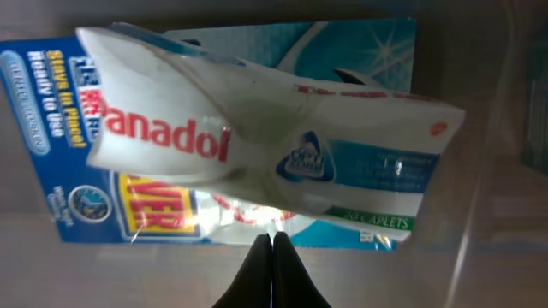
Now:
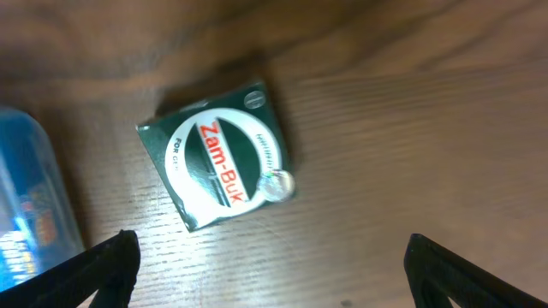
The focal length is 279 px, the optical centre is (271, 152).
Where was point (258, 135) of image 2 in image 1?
out of view
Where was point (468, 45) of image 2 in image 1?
out of view
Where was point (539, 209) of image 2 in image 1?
out of view
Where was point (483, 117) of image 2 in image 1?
out of view
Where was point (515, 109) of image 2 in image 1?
out of view
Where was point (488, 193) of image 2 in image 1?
out of view
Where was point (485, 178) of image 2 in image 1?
out of view
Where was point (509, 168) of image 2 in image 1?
out of view
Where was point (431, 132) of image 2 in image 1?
out of view
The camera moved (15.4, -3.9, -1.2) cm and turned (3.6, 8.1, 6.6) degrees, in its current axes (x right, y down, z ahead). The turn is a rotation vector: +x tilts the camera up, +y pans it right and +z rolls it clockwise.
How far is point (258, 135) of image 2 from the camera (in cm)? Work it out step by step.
In image 1: out of view, so can't triangulate
Estimated depth ≈ 13.7 cm
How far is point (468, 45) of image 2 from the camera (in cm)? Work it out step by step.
In image 1: out of view, so can't triangulate
Estimated depth ≈ 15.8 cm
